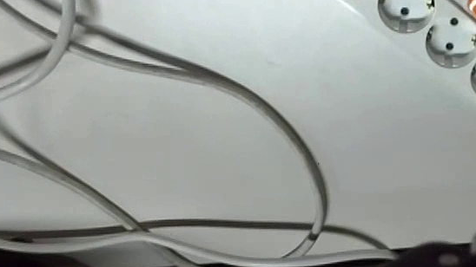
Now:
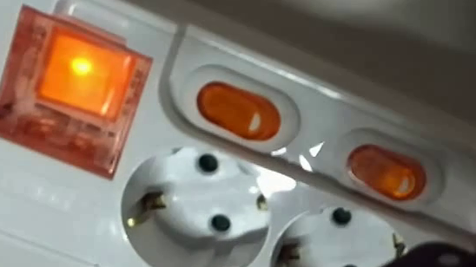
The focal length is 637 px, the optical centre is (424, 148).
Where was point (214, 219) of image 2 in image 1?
out of view
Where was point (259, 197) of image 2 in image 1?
out of view
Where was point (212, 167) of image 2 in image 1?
out of view
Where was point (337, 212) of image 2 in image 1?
out of view
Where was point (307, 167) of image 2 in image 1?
out of view
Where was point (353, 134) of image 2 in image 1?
out of view
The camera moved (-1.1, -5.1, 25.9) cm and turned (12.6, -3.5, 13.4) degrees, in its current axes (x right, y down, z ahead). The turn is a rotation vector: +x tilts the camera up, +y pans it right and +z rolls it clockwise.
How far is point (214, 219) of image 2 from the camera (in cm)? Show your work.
In image 1: out of view, so can't triangulate
Depth by eye: about 18.5 cm
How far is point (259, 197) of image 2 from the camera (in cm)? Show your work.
In image 1: out of view, so can't triangulate
Depth by eye: about 17.7 cm
